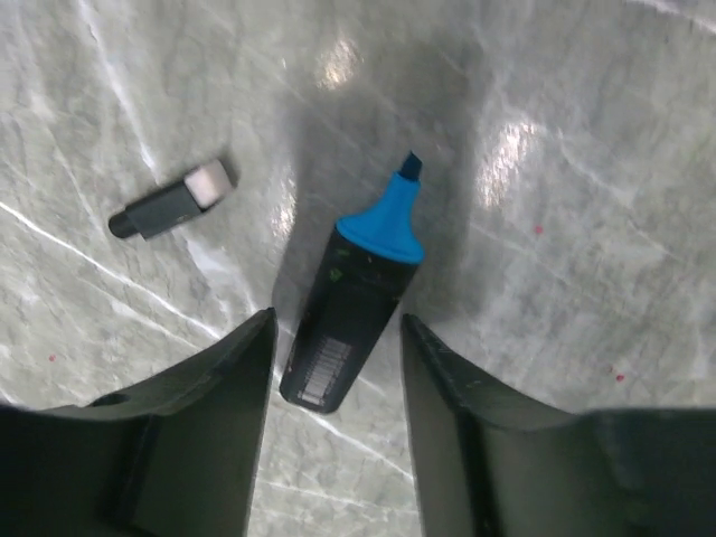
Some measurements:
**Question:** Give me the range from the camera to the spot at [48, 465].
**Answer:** It's roughly 4.5 cm from the lens.

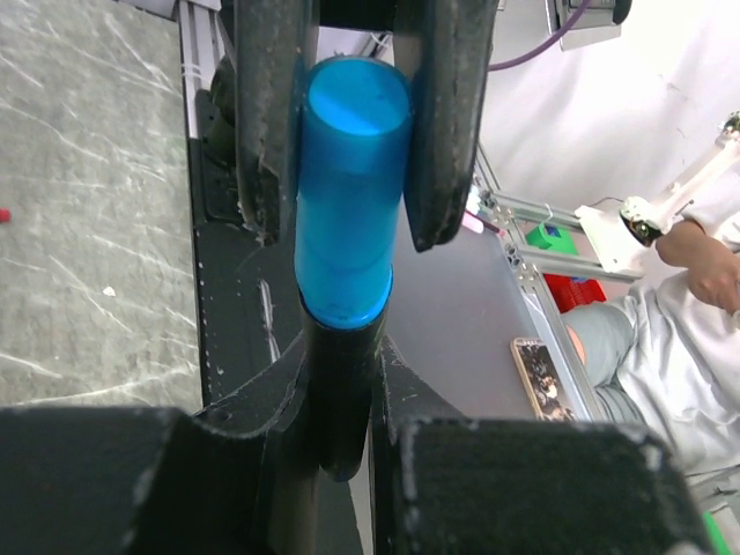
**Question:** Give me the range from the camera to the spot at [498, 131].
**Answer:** It's roughly 120.1 cm from the lens.

